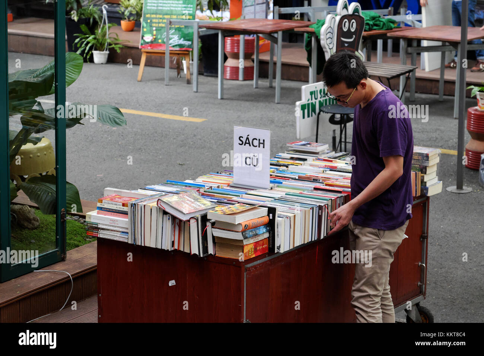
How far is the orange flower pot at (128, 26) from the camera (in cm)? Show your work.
Endpoints: (120, 25), (134, 25)
True size ≈ 31.3 cm
Size in pixels = 134 - 120 = 14 px
Focal length ≈ 1380 px
Depth = focal length × true size / size in pixels = 1380 × 31.3 / 14 = 3085.3 cm
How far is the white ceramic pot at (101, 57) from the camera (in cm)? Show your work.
Endpoints: (92, 52), (109, 52)
True size ≈ 33.4 cm
Size in pixels = 109 - 92 = 17 px
Depth = focal length × true size / size in pixels = 1380 × 33.4 / 17 = 2711.3 cm
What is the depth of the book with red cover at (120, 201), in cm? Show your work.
Endpoints: (97, 202), (137, 198)
True size ≈ 19.2 cm
Size in pixels = √((137 - 97)² + (202 - 198)²) = 40 px
Depth = focal length × true size / size in pixels = 1380 × 19.2 / 40 = 662.4 cm
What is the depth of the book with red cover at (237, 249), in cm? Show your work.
Endpoints: (215, 252), (268, 248)
True size ≈ 23.1 cm
Size in pixels = √((268 - 215)² + (252 - 248)²) = 53 px
Depth = focal length × true size / size in pixels = 1380 × 23.1 / 53 = 601.5 cm
